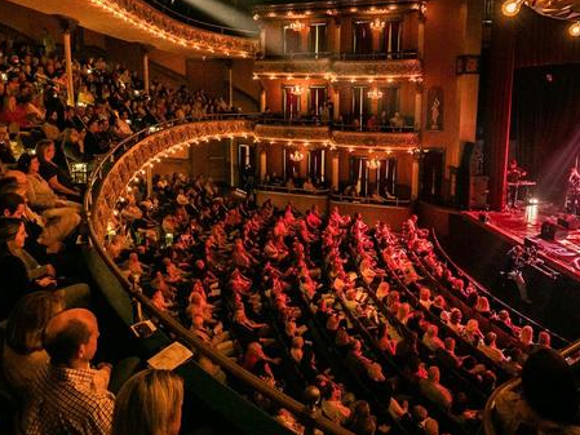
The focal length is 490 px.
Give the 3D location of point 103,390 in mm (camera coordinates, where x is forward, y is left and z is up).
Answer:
(2608, 987, -916)

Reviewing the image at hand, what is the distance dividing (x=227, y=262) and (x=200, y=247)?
92cm

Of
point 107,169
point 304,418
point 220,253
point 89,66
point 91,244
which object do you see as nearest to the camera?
point 304,418

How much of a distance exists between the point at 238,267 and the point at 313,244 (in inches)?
155

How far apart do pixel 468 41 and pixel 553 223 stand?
874 centimetres

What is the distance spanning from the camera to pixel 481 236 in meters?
17.9

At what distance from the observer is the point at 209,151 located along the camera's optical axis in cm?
2809

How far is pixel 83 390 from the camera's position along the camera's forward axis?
2.41 meters

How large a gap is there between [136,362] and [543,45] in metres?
17.8

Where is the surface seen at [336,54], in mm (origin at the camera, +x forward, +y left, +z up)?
(24034, -2248, 7934)

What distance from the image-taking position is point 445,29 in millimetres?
22048

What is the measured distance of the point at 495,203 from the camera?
792 inches

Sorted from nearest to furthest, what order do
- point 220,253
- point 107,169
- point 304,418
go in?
point 304,418 < point 107,169 < point 220,253

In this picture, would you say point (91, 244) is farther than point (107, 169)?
No

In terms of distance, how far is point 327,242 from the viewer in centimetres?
1502

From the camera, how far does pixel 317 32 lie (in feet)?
83.5

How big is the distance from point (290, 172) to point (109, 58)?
1138 cm

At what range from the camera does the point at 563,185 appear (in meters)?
22.0

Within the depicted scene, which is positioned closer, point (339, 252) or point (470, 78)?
point (339, 252)

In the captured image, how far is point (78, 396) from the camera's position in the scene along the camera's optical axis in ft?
7.86

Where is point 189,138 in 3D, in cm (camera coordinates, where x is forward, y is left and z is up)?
(1998, 412, 322)

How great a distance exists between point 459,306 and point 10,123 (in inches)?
435

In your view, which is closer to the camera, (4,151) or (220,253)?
(4,151)
